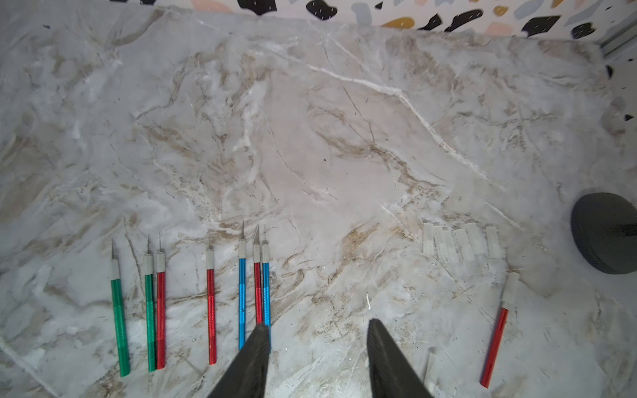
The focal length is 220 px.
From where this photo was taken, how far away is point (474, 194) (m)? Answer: 0.328 meters
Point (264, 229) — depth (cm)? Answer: 28.1 centimeters
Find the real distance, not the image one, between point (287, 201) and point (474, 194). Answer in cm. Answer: 27.2 centimeters
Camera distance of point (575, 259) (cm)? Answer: 32.8 centimeters
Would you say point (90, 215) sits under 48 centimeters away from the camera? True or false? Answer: True
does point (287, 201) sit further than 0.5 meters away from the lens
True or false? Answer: False
